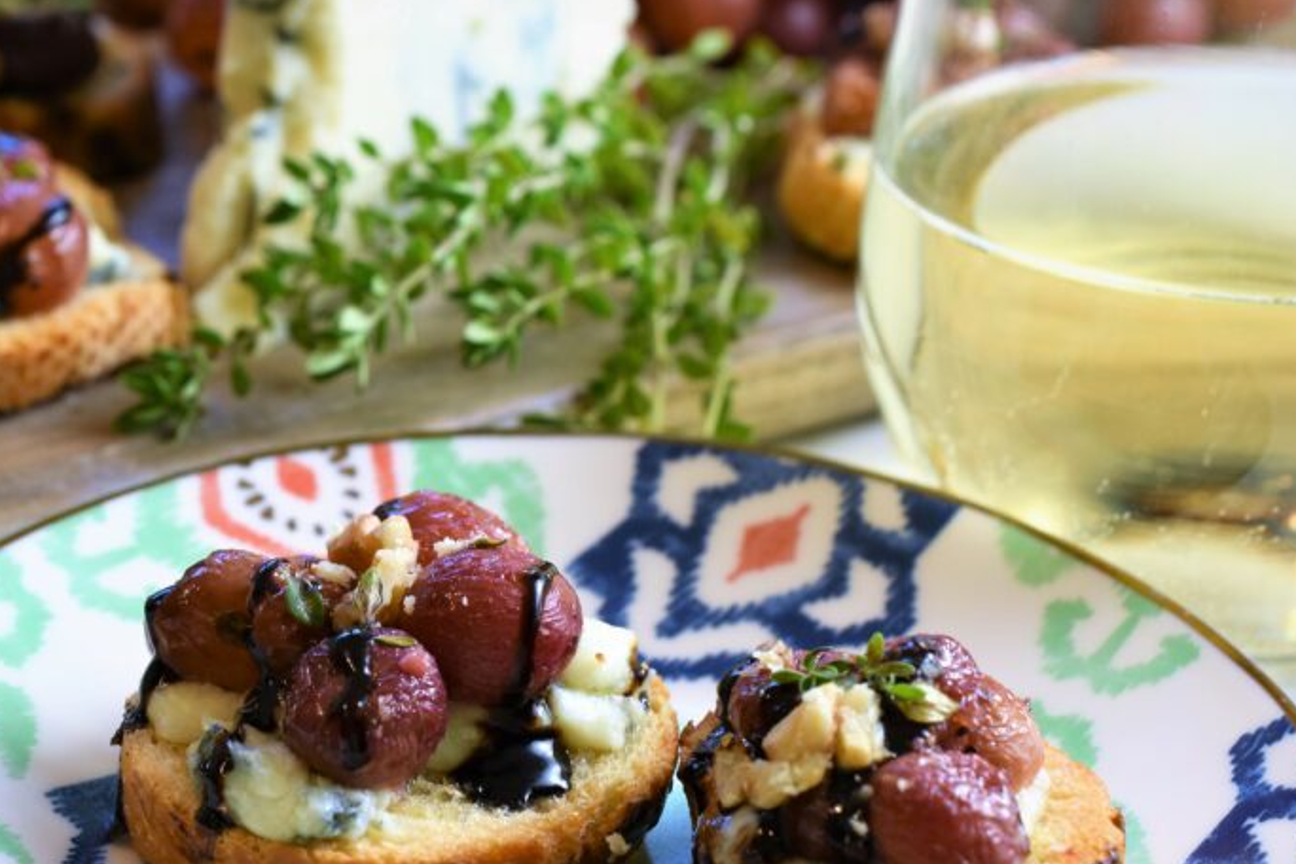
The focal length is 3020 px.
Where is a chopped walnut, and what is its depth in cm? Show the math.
Location: (381, 575)
Edge pixels: (353, 626), (404, 518)
Size in pixels = sqrt((404 - 353)^2 + (626 - 518)^2) = 119 px
Real size: about 1.3 cm
Distance = focal length * real size / size in pixels = 3020 * 1.3 / 119 = 33.0 cm
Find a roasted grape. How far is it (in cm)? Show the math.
Location: (495, 622)
Edge pixels: (414, 588), (573, 656)
Size in pixels = sqrt((573 - 414)^2 + (656 - 588)^2) = 173 px
Real size: about 1.8 cm
Distance = focal length * real size / size in pixels = 3020 * 1.8 / 173 = 31.4 cm
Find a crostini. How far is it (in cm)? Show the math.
Location: (387, 734)
Edge pixels: (122, 753), (669, 709)
Size in pixels = sqrt((669 - 122)^2 + (753 - 709)^2) = 549 px
Real size: about 5.9 cm
Distance = focal length * real size / size in pixels = 3020 * 5.9 / 549 = 32.5 cm
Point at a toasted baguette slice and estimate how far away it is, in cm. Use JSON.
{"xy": [400, 857], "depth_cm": 32.2}
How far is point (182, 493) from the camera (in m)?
0.398
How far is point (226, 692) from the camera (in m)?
0.334
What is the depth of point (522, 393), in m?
0.463
